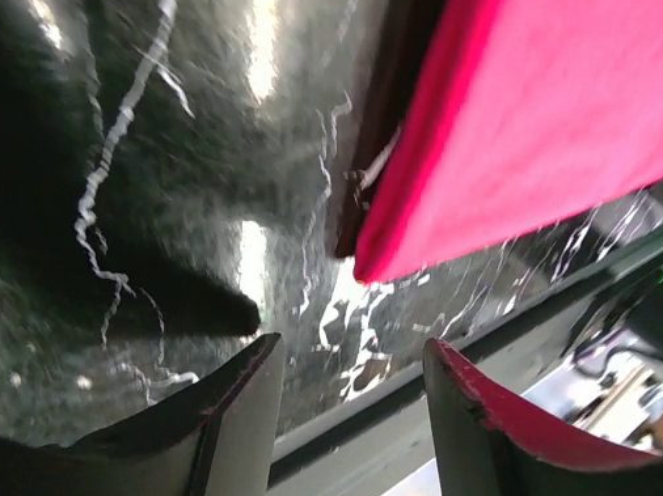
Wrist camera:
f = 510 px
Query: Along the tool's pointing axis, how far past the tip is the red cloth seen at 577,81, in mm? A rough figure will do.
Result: approx. 60 millimetres
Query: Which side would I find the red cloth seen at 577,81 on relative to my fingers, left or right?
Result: right
